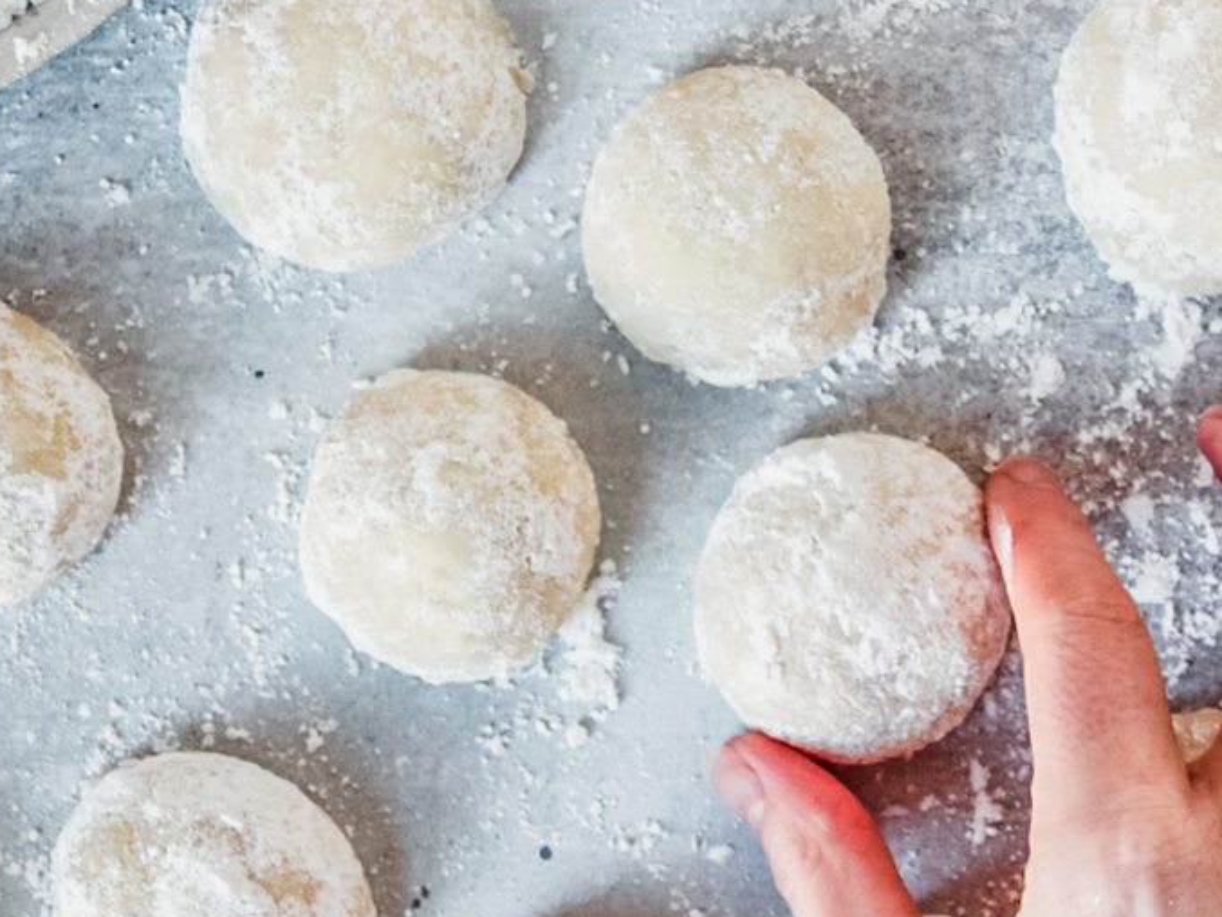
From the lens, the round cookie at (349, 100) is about 36.4 centimetres away.
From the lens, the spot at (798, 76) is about 38.2 centimetres away.
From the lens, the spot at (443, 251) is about 38.2 centimetres away.
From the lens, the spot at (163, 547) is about 38.2 centimetres away.
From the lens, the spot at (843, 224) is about 36.6 centimetres away.
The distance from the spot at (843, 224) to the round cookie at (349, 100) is 6.4 centimetres.
